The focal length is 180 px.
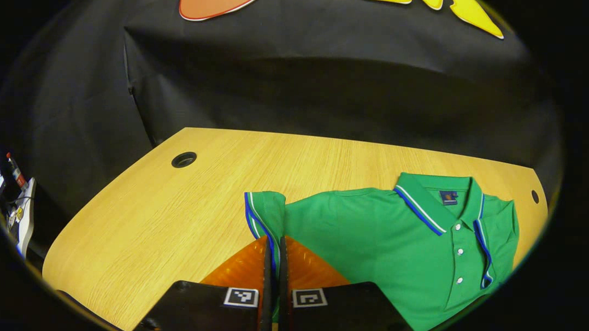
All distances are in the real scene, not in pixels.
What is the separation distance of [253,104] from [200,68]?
185mm

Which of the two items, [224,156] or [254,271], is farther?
[224,156]

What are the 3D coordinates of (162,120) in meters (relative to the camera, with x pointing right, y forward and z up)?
(-0.449, 0.457, 0.179)

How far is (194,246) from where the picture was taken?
0.152 metres

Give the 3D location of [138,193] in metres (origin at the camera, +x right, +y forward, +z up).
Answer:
(-0.277, 0.218, -0.059)

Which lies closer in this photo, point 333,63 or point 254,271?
point 254,271

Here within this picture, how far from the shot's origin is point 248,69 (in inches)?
12.63

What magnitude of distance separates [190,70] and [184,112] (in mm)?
153

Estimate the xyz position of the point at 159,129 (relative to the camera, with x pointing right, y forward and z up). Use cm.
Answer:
(-47.9, 48.1, 15.1)

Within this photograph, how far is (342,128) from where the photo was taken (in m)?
0.364

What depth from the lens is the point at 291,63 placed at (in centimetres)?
29.1

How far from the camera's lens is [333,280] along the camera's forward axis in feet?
0.254

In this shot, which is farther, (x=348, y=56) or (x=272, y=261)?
(x=348, y=56)

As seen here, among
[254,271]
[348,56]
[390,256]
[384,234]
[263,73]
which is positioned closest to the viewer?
[254,271]

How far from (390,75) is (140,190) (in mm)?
517

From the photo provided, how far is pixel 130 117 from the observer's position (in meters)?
0.405

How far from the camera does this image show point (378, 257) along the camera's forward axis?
5.45 inches

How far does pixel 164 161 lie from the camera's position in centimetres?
30.6

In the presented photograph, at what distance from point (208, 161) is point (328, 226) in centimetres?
24.7

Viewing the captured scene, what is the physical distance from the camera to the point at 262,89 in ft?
1.153

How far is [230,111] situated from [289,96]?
0.559ft

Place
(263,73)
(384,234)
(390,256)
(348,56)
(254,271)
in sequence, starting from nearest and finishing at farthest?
(254,271) < (390,256) < (384,234) < (348,56) < (263,73)

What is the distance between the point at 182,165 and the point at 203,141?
0.106m
